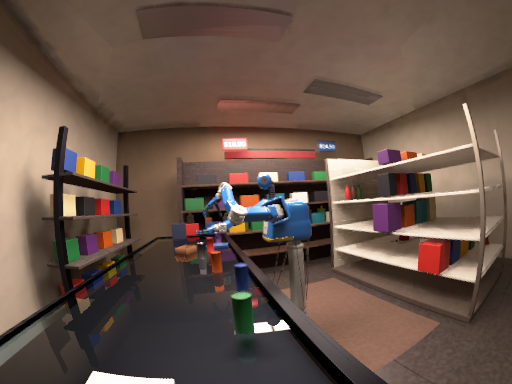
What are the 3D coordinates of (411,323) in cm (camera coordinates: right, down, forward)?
(157.8, 133.5, 144.7)

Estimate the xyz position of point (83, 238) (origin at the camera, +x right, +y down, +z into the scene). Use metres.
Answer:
(-1.936, 0.522, 1.789)

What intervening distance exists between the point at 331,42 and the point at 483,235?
265.4cm

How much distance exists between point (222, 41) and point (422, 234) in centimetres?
316.3

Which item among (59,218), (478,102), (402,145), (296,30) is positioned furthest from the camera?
(402,145)

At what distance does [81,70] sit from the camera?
5.984 ft

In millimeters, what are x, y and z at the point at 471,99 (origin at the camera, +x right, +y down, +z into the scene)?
(4109, -1764, 2244)

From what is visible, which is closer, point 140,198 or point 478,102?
point 478,102

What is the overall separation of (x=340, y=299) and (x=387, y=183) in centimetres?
164.2

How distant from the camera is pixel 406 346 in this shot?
3.782 feet

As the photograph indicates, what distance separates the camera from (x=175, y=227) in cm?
274.6

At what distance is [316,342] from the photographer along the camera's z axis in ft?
1.47

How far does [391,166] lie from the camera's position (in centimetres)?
229.2

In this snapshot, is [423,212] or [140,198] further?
[140,198]

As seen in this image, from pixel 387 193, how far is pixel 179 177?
10.837 feet

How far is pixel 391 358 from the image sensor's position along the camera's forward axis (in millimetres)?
1084

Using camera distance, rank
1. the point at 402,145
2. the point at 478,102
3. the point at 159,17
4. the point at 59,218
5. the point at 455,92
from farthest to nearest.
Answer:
the point at 402,145
the point at 455,92
the point at 478,102
the point at 159,17
the point at 59,218

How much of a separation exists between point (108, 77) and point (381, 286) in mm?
4815

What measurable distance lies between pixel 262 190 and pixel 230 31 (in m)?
3.13

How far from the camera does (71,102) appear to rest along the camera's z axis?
2.11 m

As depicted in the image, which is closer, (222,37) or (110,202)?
(222,37)

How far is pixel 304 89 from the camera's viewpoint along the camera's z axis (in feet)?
10.76

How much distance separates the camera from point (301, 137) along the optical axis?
5278 mm
